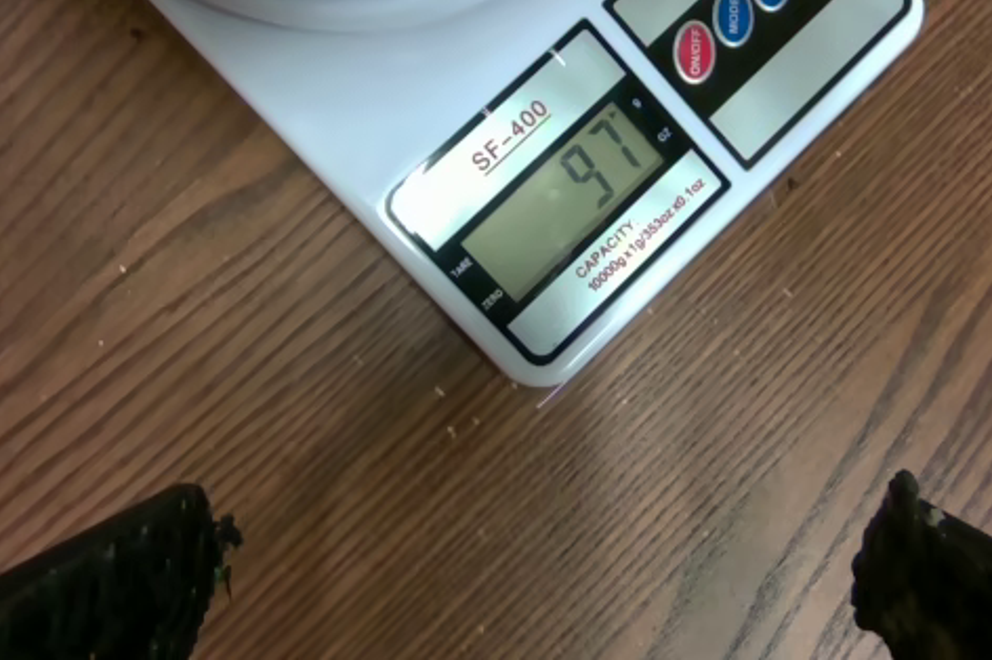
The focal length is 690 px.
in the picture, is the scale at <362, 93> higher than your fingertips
yes
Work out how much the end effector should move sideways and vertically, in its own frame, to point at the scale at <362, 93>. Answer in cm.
4.5cm to the left, then 4.2cm up
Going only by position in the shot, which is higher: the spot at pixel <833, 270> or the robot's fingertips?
the spot at pixel <833, 270>
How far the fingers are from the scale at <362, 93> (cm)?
11.2cm
